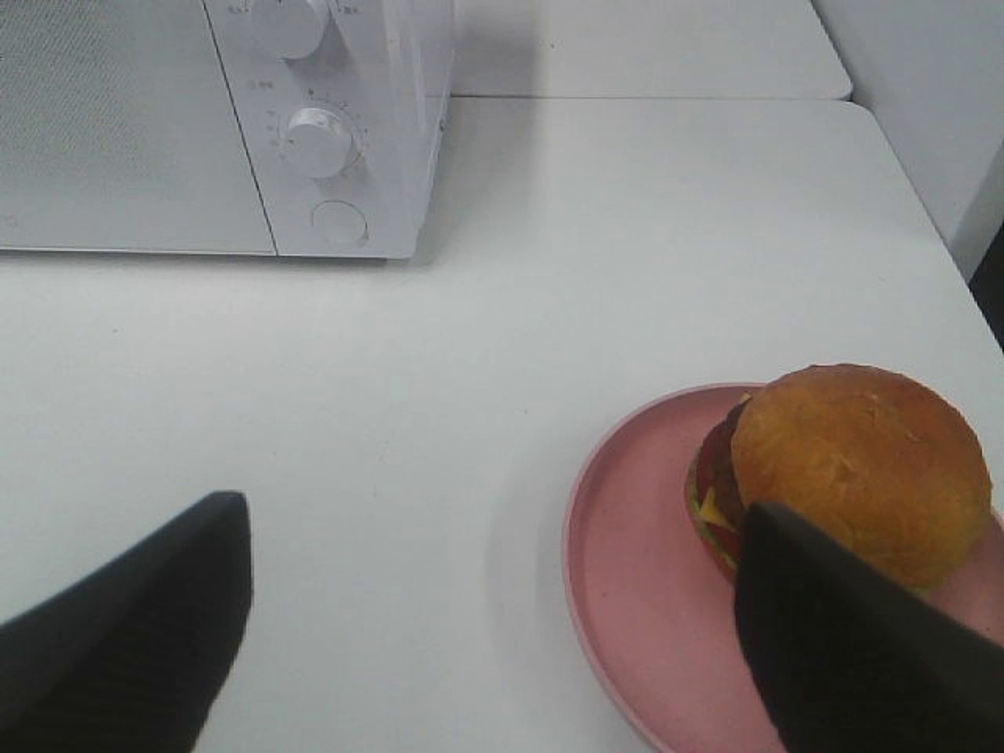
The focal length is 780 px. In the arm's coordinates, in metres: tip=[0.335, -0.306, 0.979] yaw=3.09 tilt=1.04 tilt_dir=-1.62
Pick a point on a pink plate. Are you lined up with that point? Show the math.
Pink plate: pixel (643, 596)
Spot straight below the gripper: below the image
Offset right in the image ~ 0.066 m
Offset up in the image ~ 0.083 m
Image right, in the arm's axes = (cos(yaw), sin(yaw)) = (cos(3.09), sin(3.09)) = (-0.999, 0.052)
Image up, in the arm's axes = (-sin(yaw), cos(yaw)) = (-0.052, -0.999)
Move = offset right * image right + offset up * image up = 0.066 * (-0.999, 0.052) + 0.083 * (-0.052, -0.999) = (-0.070, -0.079) m
New position = tip + move = (0.335, -0.306) + (-0.070, -0.079) = (0.265, -0.385) m
Distance to move = sqrt((-0.070)**2 + (-0.079)**2) = 0.106 m
Lined up (within 0.02 m)? 0.106 >= 0.02, so no
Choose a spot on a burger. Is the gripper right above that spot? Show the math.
Burger: pixel (857, 469)
Spot straight below the gripper: below the image
Offset right in the image ~ 0.134 m
Offset up in the image ~ 0.096 m
Image right, in the arm's axes = (cos(yaw), sin(yaw)) = (cos(3.09), sin(3.09)) = (-0.999, 0.052)
Image up, in the arm's axes = (-sin(yaw), cos(yaw)) = (-0.052, -0.999)
Move = offset right * image right + offset up * image up = 0.134 * (-0.999, 0.052) + 0.096 * (-0.052, -0.999) = (-0.139, -0.089) m
New position = tip + move = (0.335, -0.306) + (-0.139, -0.089) = (0.196, -0.395) m
Distance to move = sqrt((-0.139)**2 + (-0.089)**2) = 0.165 m
Lined up (within 0.02 m)? 0.165 >= 0.02, so no
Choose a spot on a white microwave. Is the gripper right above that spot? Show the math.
White microwave: pixel (236, 126)
Spot straight below the gripper: below the image
Offset right in the image ~ -0.148 m
Offset up in the image ~ 0.335 m
Image right, in the arm's axes = (cos(yaw), sin(yaw)) = (cos(3.09), sin(3.09)) = (-0.999, 0.052)
Image up, in the arm's axes = (-sin(yaw), cos(yaw)) = (-0.052, -0.999)
Move = offset right * image right + offset up * image up = -0.148 * (-0.999, 0.052) + 0.335 * (-0.052, -0.999) = (0.130, -0.342) m
New position = tip + move = (0.335, -0.306) + (0.130, -0.342) = (0.465, -0.648) m
Distance to move = sqrt(0.130**2 + (-0.342)**2) = 0.366 m
Lined up (within 0.02 m)? 0.366 >= 0.02, so no
